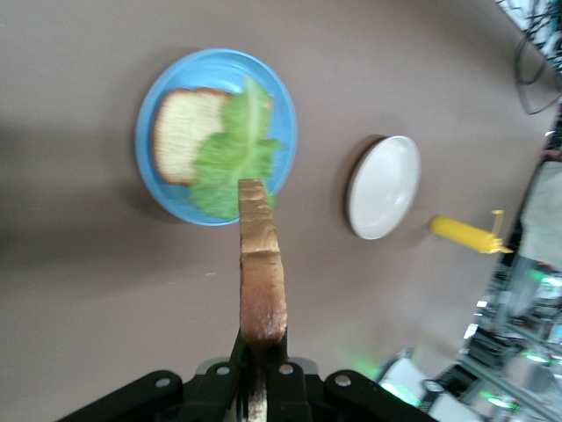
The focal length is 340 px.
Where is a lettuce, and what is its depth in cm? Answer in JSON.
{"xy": [234, 154], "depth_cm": 38.0}
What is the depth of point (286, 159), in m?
0.452
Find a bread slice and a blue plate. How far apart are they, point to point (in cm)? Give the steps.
Bread slice: pixel (190, 114), depth ≈ 35.2 cm
Blue plate: pixel (221, 69), depth ≈ 37.2 cm
Difference across the image ≈ 6.3 cm
Depth difference = 37.2 - 35.2 = 2.0 cm
Total distance = √(difference across the image² + depth difference²) = √(6.3² + 2.0²) = 6.6 cm
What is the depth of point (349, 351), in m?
0.814
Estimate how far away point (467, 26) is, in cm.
67.4
